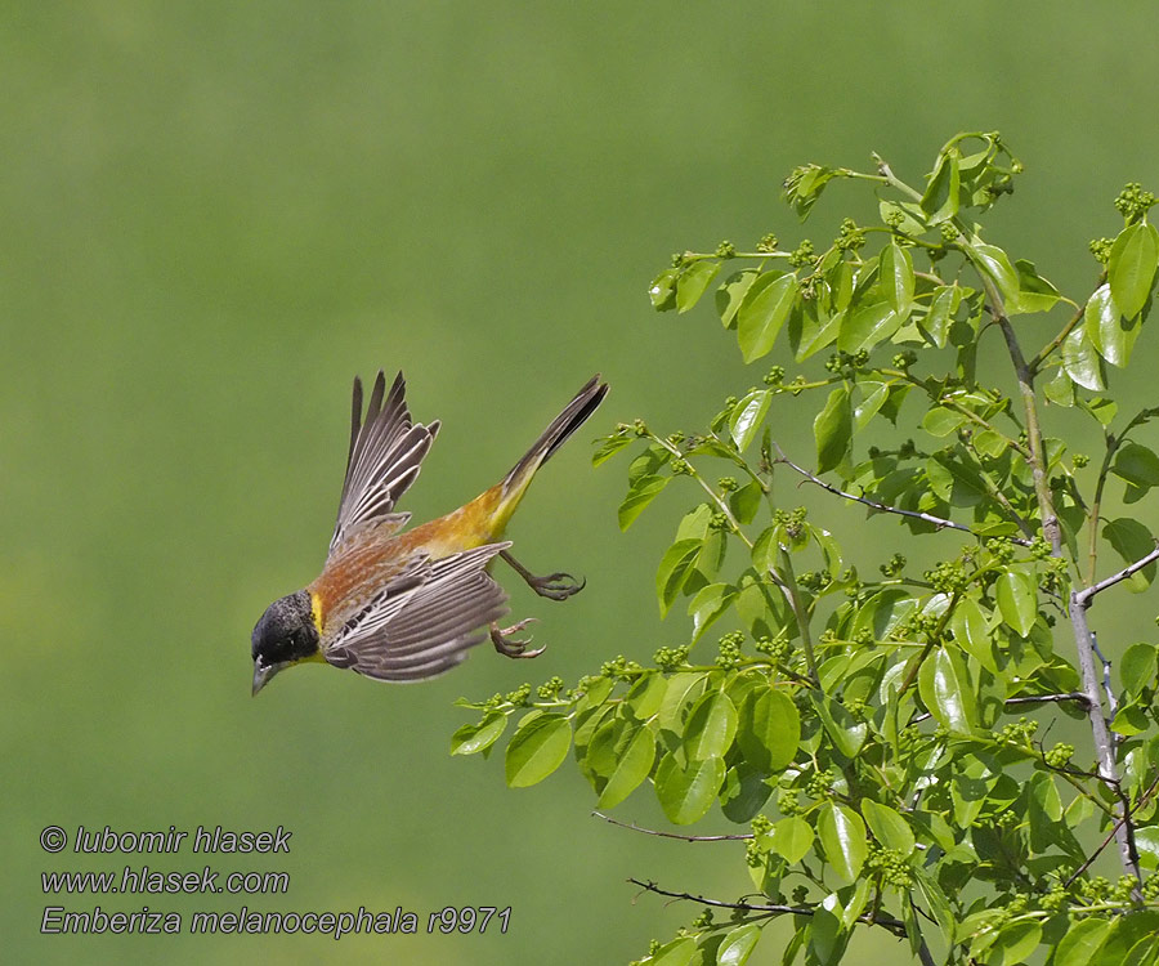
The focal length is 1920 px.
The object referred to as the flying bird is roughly 15.8cm long.
